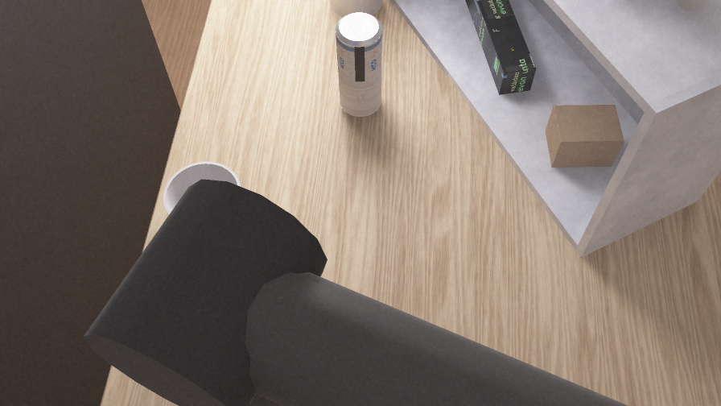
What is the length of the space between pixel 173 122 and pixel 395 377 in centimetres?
139.3

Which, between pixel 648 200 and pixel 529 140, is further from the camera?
pixel 529 140

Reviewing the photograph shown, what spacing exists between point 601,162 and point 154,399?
0.564 m

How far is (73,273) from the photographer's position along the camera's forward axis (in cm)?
115.1

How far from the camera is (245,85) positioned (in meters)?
0.951

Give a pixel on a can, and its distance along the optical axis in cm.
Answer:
(360, 64), 83.2 cm

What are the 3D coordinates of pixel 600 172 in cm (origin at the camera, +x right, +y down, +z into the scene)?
(28.4, -3.6, 85.7)

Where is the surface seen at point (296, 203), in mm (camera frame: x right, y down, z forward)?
(-75, 0, 854)

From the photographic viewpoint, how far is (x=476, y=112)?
0.913 m

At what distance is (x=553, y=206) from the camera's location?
83.4 cm

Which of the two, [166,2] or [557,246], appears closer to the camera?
[557,246]

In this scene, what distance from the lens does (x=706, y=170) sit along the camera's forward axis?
77.2cm

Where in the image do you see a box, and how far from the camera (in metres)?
[583,135], 0.823 metres

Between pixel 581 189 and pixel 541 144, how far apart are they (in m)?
0.075

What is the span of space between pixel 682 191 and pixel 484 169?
0.726 feet

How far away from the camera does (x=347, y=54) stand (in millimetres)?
824

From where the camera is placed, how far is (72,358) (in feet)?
3.819

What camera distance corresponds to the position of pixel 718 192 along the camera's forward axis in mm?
852

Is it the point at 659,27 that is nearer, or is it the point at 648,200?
the point at 659,27
